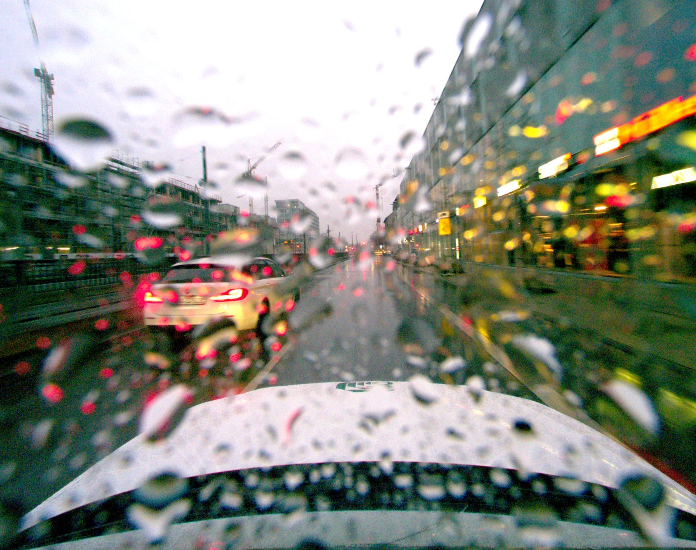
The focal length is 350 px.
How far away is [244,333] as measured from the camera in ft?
16.9

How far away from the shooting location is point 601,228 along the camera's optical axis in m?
18.7

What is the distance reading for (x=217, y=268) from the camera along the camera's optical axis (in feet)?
17.6

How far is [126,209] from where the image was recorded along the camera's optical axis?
7013 centimetres

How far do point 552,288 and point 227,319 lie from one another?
9.75 meters

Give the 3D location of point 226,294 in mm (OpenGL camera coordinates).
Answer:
(-1763, -274, -5178)

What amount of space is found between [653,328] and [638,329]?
0.21 m

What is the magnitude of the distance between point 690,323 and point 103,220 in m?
77.6

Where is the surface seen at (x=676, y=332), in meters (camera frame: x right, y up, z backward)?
(5.23, -0.89, -5.47)

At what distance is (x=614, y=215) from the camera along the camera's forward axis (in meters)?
18.3

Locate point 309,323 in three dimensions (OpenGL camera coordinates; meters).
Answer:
(-0.81, -0.98, -7.51)

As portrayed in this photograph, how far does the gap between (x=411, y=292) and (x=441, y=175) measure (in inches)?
922

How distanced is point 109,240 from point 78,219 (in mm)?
7294

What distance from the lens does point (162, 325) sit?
4.92 meters

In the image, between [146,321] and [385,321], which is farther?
[385,321]

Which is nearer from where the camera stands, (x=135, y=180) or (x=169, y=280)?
(x=169, y=280)

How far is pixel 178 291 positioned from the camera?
4.98 metres

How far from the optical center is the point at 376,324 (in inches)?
281

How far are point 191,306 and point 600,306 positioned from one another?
8.35 m

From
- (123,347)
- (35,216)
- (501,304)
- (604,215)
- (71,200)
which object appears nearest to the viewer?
(123,347)

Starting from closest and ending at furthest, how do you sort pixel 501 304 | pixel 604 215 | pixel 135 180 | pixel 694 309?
pixel 694 309 → pixel 501 304 → pixel 604 215 → pixel 135 180

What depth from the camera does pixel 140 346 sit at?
190 inches

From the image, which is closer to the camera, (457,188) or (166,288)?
(166,288)
